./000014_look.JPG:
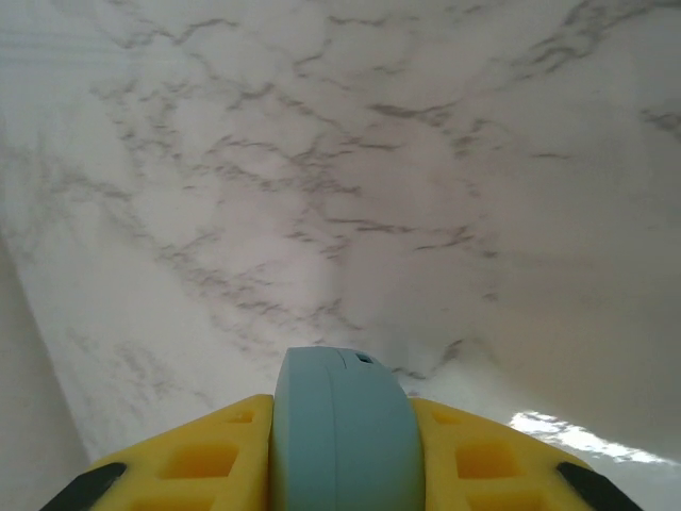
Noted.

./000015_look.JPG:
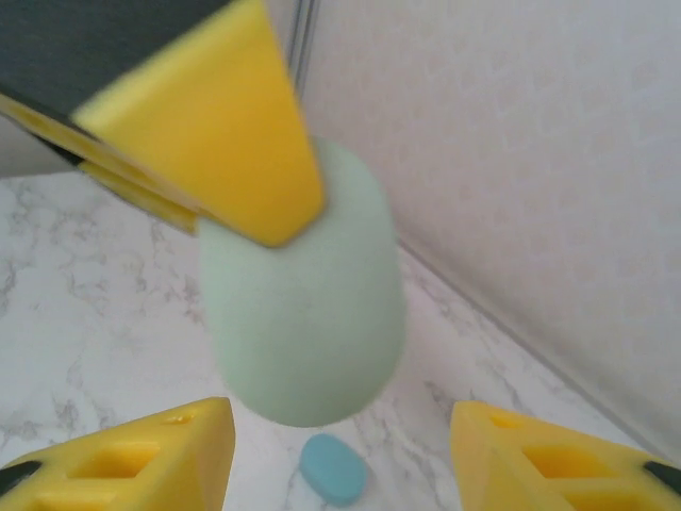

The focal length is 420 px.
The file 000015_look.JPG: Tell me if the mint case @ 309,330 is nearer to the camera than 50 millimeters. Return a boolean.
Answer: False
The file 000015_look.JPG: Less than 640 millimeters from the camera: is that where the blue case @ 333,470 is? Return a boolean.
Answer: True
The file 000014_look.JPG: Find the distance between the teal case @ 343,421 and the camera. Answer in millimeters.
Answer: It's about 71 millimeters away.
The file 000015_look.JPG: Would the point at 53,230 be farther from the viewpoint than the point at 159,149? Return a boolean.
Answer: True
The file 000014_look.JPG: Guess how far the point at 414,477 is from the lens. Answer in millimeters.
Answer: I'd estimate 69 millimeters.
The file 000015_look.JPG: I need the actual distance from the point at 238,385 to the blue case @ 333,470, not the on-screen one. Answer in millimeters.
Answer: Around 305 millimeters.
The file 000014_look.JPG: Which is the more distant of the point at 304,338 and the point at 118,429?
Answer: The point at 118,429.
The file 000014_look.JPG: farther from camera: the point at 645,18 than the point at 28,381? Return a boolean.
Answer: False
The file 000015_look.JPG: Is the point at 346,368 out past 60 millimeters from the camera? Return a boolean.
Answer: True
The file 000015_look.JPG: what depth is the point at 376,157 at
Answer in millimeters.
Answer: The point at 376,157 sits about 731 millimeters away.
